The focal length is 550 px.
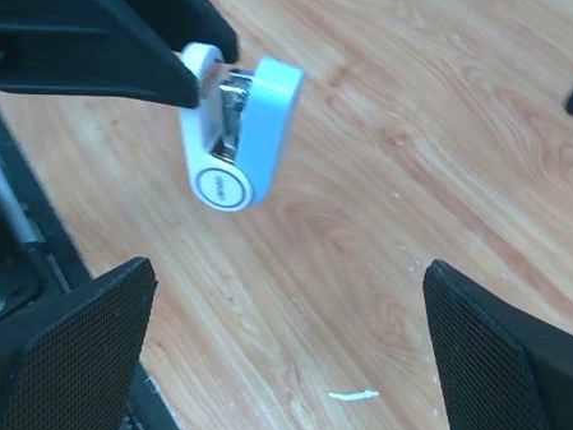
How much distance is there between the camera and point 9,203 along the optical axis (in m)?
0.509

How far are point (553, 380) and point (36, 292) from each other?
452 mm

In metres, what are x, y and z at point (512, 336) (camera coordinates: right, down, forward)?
(0.038, 0.020, 0.090)

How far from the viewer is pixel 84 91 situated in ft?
0.639

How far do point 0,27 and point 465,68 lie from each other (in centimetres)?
41.4

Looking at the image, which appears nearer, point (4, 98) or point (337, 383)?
point (337, 383)

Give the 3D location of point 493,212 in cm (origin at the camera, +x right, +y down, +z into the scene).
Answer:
(16.3, -0.2, 42.5)

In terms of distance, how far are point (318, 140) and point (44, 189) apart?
255mm

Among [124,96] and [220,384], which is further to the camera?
[220,384]

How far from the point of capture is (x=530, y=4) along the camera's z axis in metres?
0.519

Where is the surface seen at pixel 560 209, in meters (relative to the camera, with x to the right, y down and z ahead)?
(0.214, -0.004, 0.417)

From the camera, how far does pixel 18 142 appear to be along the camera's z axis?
544 mm

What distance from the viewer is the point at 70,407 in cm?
10.1

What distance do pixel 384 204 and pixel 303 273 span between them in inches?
3.44

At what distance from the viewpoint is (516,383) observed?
83 millimetres

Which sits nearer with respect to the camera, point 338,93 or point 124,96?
point 124,96

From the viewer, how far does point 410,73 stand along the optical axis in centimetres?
50.3

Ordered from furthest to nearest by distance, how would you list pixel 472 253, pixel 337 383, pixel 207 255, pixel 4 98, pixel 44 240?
pixel 4 98
pixel 44 240
pixel 207 255
pixel 472 253
pixel 337 383

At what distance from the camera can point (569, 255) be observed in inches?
15.70

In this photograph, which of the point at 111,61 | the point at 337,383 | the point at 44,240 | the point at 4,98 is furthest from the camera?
the point at 4,98

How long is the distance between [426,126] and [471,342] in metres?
0.391

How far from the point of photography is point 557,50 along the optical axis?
488 millimetres

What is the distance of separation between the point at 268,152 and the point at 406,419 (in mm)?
245
